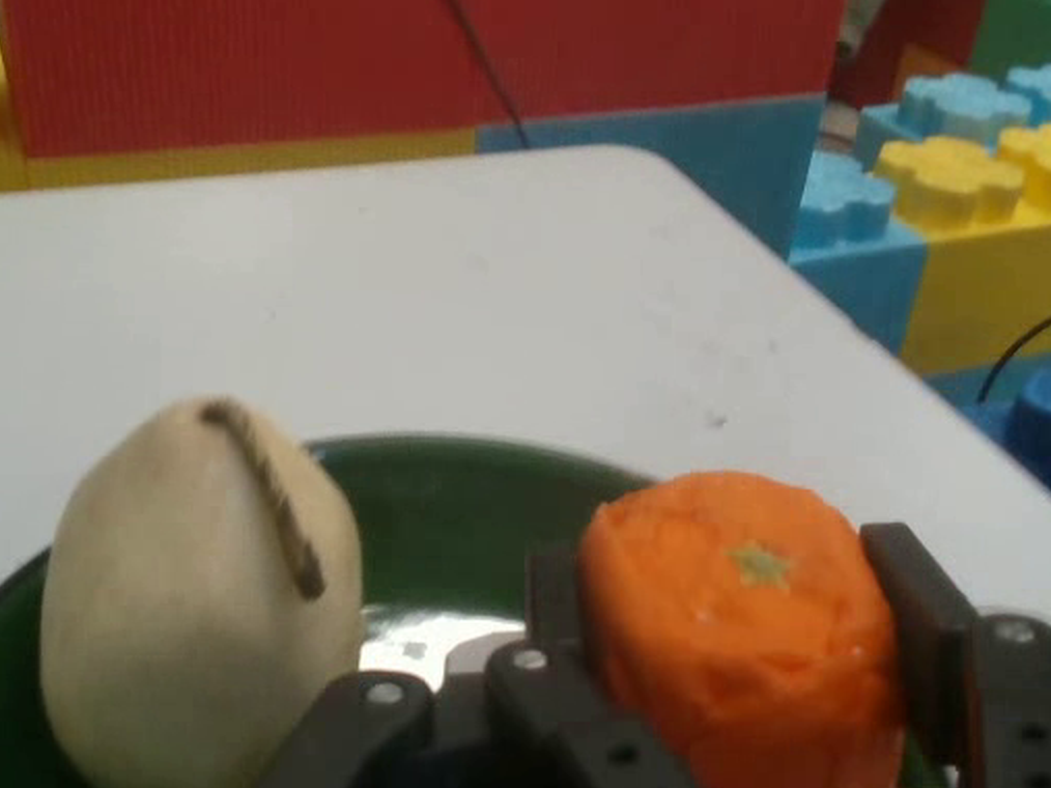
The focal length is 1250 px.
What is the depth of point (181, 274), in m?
0.485
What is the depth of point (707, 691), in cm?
16.0
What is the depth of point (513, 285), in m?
0.501
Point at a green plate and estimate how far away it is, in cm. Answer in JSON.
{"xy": [450, 515], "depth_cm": 34.7}
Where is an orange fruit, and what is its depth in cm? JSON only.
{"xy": [739, 608], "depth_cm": 16.9}
